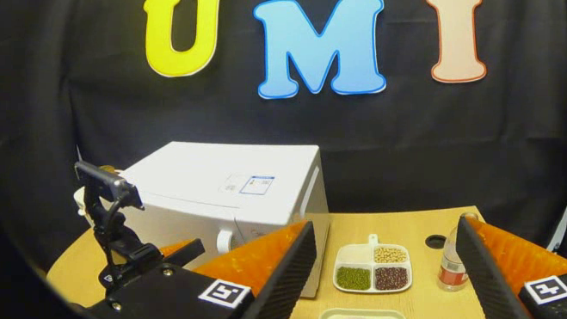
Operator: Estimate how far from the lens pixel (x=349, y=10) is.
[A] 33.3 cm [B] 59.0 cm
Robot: B
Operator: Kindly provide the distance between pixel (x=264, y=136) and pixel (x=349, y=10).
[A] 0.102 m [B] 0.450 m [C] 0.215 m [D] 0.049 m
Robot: B
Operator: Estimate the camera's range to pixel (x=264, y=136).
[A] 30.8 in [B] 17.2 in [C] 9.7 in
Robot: A
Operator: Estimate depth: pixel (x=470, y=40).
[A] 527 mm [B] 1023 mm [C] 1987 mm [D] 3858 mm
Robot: A
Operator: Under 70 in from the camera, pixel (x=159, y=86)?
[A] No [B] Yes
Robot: B
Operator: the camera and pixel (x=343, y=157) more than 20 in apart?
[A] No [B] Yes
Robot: B
